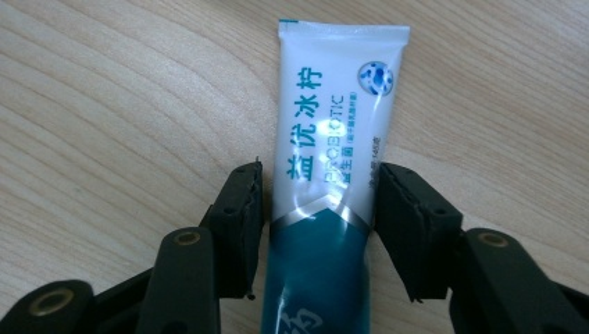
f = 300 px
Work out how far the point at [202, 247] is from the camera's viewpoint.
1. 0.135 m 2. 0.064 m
2.
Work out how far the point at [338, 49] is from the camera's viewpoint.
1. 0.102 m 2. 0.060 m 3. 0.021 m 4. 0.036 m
1.
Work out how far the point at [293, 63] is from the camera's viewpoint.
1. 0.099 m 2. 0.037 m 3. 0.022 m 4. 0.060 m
1.
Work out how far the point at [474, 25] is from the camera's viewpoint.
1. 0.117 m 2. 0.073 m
1.
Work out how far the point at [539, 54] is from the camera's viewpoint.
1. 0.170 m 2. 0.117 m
2.
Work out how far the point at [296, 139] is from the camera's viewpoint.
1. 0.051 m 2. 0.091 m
2.
